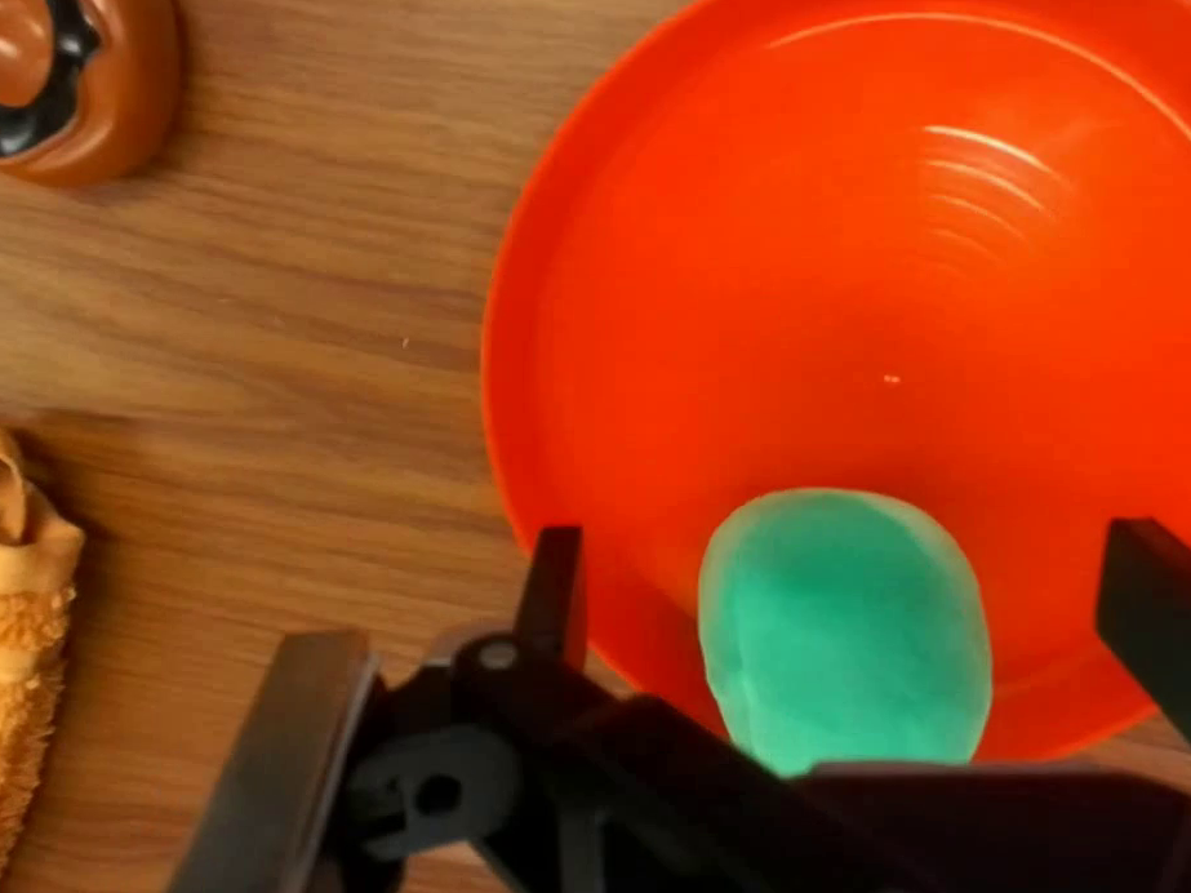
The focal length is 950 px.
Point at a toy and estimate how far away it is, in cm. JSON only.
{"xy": [845, 635], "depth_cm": 18.1}
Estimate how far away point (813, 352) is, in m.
0.225
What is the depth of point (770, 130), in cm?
21.4
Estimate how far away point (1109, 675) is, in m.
0.227
